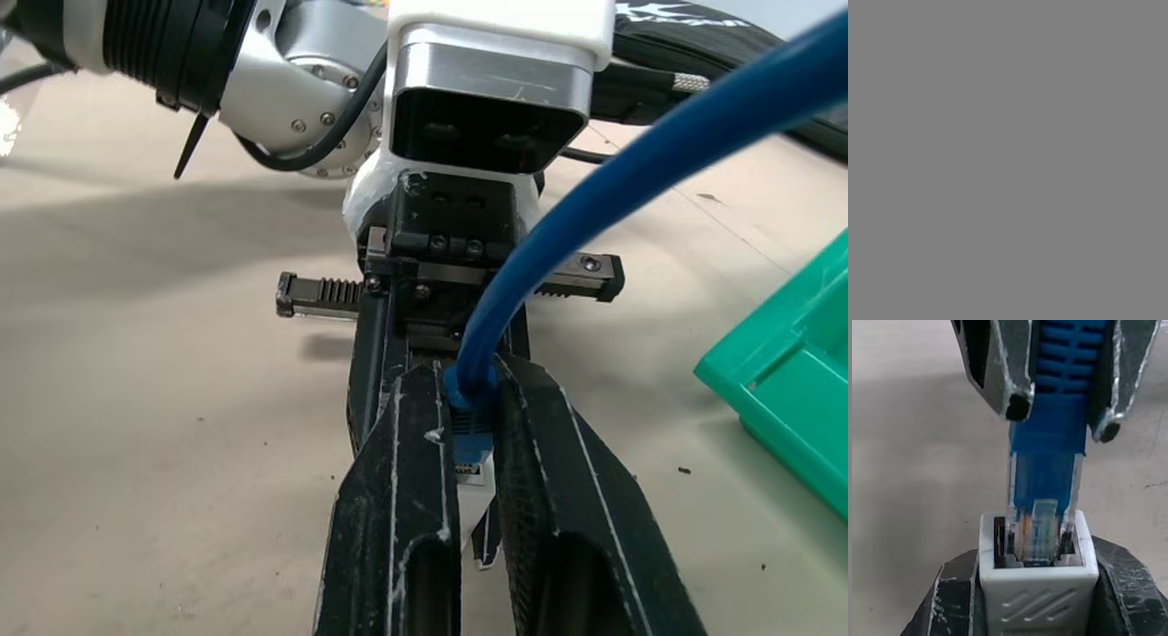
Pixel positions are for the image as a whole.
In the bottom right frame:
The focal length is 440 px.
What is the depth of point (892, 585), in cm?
11.4
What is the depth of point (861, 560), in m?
0.121
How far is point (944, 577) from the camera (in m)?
0.078
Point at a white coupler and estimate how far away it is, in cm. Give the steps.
Location: (1036, 618)
Edge pixels: (984, 599), (1093, 595)
Size in pixels = sqrt((1093 - 984)^2 + (599 - 595)^2) = 109 px
Actual size: about 1.9 cm
Distance = focal length * actual size / size in pixels = 440 * 1.9 / 109 = 7.7 cm
